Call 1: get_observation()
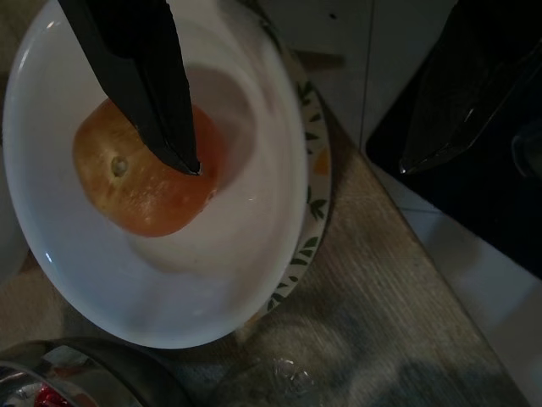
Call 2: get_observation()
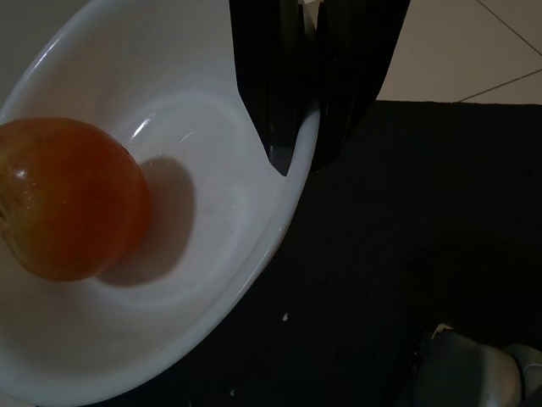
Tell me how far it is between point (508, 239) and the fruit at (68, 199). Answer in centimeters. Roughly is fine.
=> Around 45 centimeters.
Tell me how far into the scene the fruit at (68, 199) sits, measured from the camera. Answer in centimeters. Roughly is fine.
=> About 12 centimeters from the camera.
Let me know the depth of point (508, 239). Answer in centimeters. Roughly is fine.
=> It's roughly 39 centimeters from the lens.
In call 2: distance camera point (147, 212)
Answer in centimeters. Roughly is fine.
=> Close to 14 centimeters.
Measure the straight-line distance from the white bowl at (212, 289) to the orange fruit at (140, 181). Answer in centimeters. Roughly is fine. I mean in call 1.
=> Best guess: 7 centimeters.
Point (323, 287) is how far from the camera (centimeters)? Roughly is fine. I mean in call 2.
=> Approximately 40 centimeters.
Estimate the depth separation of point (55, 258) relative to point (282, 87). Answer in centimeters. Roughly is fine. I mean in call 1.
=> 4 centimeters farther.
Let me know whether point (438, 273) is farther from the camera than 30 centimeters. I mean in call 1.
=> No
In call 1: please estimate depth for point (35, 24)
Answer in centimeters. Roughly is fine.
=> Roughly 15 centimeters from the viewpoint.
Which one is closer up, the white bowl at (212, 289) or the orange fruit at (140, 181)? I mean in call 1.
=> Looks like the orange fruit.
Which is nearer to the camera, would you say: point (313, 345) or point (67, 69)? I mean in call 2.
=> Point (67, 69) is closest.
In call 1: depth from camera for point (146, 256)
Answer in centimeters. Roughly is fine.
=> It's roughly 19 centimeters from the lens.
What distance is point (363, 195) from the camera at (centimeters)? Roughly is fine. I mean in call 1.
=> About 16 centimeters.
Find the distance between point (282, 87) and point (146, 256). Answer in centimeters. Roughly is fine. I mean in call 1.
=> approx 12 centimeters
